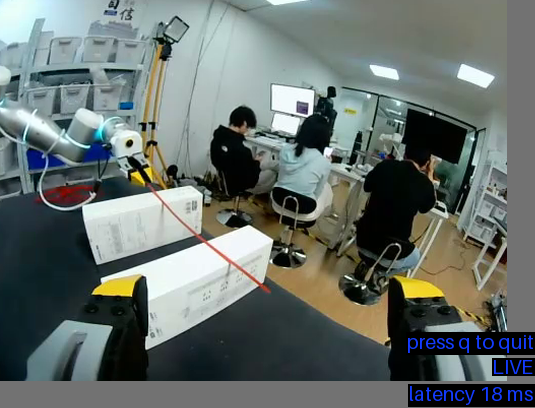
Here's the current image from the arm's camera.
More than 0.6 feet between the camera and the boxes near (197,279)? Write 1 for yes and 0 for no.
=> 1
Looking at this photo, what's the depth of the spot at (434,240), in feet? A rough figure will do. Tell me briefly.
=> It's about 7 feet away.
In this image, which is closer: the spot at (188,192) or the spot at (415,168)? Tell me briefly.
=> The spot at (188,192), it seems.
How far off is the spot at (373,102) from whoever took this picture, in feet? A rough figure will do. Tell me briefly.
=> It's 15 feet away.
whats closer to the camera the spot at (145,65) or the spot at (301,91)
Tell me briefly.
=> Pretty sure it's the spot at (145,65).
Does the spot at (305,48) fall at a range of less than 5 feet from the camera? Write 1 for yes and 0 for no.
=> 0
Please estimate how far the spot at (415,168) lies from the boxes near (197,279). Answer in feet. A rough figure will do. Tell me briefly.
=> Somewhere around 4 feet.
